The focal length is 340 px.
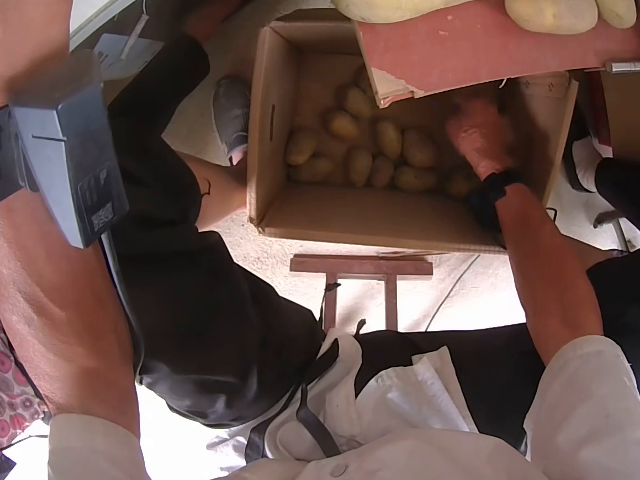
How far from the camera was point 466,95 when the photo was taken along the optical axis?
435mm

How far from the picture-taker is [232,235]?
0.744 meters

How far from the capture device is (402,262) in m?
0.704

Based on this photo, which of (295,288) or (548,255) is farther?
(295,288)

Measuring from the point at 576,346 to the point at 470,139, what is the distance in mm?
301

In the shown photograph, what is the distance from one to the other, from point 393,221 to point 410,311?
1.186 ft

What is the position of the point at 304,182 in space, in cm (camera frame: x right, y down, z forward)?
(-3.0, -10.5, 62.1)

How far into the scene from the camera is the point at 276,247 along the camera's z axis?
0.738 meters

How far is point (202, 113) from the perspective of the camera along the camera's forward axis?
62.7cm

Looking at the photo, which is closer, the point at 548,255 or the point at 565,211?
the point at 548,255

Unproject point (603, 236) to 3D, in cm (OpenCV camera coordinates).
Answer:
(71.8, -1.0, 64.3)

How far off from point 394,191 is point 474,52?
432mm

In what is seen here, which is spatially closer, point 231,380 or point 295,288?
point 231,380

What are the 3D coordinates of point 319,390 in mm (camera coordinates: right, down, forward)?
(-4, 166, 350)

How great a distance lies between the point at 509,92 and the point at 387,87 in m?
0.429

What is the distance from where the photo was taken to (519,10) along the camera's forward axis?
0.156 m

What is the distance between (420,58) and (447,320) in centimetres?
63.9

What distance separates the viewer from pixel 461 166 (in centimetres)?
56.1

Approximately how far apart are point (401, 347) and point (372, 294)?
368mm

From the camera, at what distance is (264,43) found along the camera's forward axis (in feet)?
1.147

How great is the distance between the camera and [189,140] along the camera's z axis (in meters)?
0.655
